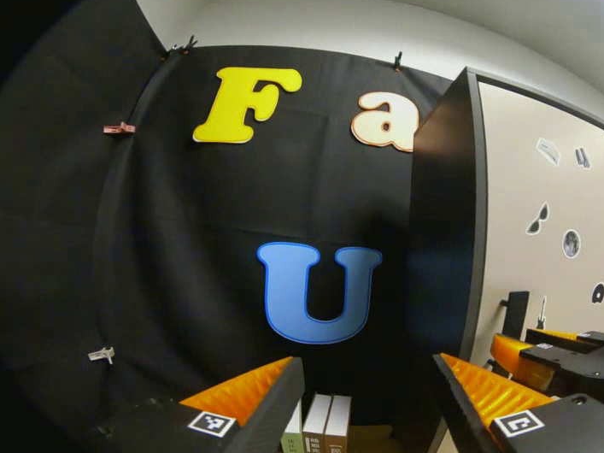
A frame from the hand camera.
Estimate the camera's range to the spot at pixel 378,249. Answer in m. 0.695
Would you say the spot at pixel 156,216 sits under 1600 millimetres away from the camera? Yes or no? yes
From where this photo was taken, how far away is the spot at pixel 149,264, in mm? 650
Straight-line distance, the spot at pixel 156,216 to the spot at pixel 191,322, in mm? 325
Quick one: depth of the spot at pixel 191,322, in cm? 65.9
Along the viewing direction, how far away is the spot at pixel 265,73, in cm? 71.6
